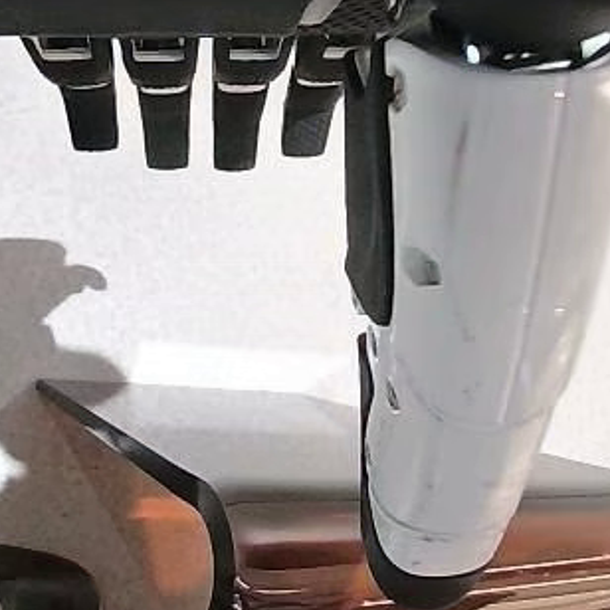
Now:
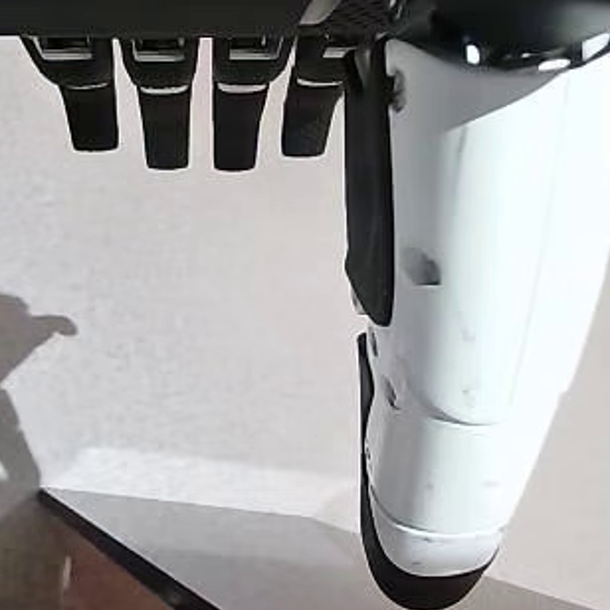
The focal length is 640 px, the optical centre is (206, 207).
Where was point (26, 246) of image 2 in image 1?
[5, 153]
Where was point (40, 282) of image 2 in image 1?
[22, 188]
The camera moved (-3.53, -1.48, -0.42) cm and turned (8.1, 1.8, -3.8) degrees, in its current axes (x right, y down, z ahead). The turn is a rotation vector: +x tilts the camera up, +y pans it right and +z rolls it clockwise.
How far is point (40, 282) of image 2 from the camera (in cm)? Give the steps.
In image 1: (22, 188)
Lens distortion: small
Without the rotation = (22, 188) rotated by (-8.1, -1.8, 3.8) degrees = (-2, 266)
Shift in x = -2 − 40 = -42 px
Pixels from centre = -2 − 206 = -208 px
Depth = (focal length × move right − pixels from centre × move ahead) ÷ shift = (640 × (-3.53) − (-208) × (-0.42)) ÷ (-42) = (-2259.2 − 87.36) ÷ (-42) = -2346.56 ÷ (-42) = 55.9 cm
